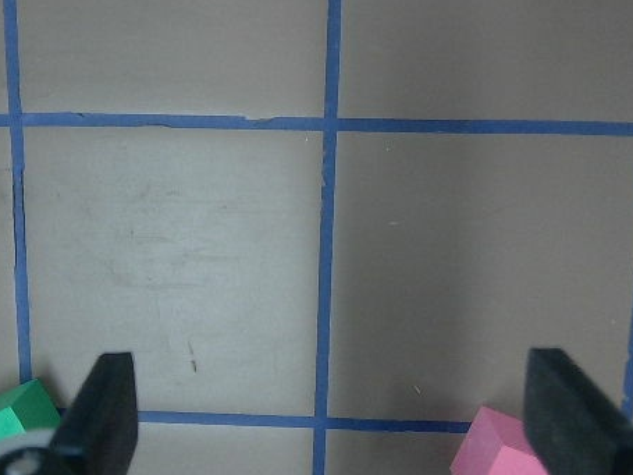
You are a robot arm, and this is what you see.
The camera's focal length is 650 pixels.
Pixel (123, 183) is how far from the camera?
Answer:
19.2 in
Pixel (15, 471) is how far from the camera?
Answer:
3.8 in
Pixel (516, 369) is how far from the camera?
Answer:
20.6 in
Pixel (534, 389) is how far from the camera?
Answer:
5.6 in
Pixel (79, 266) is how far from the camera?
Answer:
19.8 in
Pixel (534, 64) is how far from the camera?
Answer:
18.7 in
